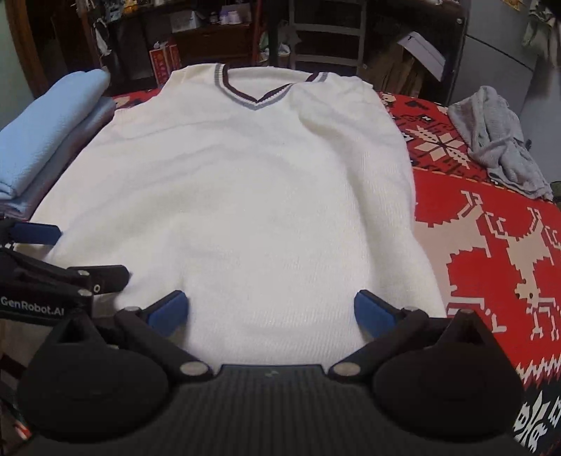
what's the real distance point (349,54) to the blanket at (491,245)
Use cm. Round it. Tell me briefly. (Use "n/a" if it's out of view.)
The distance from point (349,54) to the blanket at (491,245) is 156 centimetres.
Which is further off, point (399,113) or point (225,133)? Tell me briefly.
Of point (399,113) and point (225,133), the more distant from the viewpoint is point (399,113).
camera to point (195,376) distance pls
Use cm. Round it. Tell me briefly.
Point (195,376) lies at roughly 5 centimetres from the camera.
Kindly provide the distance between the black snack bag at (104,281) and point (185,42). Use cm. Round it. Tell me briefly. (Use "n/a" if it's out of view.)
n/a
